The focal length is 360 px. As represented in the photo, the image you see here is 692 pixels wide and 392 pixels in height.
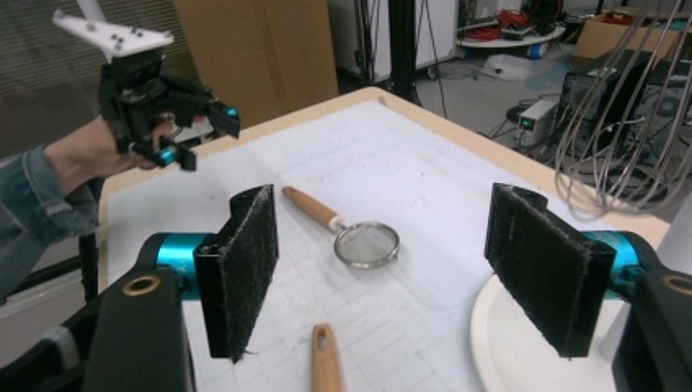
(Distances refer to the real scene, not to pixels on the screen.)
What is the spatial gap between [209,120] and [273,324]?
8.96 inches

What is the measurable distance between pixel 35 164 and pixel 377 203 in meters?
0.385

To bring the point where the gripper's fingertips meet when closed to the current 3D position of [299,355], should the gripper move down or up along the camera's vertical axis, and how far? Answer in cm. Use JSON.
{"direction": "down", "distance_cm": 13.1}

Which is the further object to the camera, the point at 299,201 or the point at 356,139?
the point at 356,139

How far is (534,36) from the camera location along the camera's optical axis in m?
2.562

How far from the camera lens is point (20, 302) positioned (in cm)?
131.0

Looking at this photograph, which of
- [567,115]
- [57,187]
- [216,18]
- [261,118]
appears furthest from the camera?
[261,118]

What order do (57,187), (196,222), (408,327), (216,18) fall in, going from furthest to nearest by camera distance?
1. (216,18)
2. (196,222)
3. (57,187)
4. (408,327)

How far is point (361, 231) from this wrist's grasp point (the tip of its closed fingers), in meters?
0.301

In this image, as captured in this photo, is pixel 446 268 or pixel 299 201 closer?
pixel 446 268

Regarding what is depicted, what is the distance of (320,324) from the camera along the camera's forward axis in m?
0.330

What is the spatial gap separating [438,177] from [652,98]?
1.365 meters

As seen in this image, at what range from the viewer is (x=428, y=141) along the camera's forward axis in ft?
1.863

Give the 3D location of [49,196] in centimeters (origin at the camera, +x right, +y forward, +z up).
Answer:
(-32.1, 38.1, -0.1)

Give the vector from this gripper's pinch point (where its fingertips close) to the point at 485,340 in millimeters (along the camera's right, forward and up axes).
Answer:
(104, 173, -109)

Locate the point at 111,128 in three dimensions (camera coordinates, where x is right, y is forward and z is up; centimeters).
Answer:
(-23.3, 35.1, 6.8)

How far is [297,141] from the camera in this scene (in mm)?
627

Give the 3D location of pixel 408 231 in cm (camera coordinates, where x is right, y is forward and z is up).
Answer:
(7.3, 41.4, -4.1)

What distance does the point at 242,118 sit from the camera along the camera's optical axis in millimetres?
1984

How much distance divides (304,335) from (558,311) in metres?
0.282

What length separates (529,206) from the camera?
85 mm

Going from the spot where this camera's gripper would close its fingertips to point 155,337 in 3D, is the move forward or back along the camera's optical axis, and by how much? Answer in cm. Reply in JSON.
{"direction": "back", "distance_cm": 6.0}

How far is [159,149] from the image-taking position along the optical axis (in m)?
0.342

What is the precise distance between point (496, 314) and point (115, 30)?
434 millimetres

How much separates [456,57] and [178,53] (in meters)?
2.033

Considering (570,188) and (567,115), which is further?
(567,115)

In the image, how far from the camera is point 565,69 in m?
2.352
